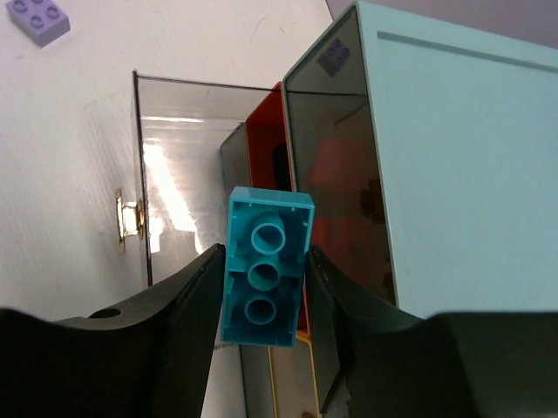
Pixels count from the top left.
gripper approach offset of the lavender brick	22.3 centimeters
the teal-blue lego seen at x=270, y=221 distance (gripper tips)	2.6 centimeters
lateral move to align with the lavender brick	left: 19.6 centimeters
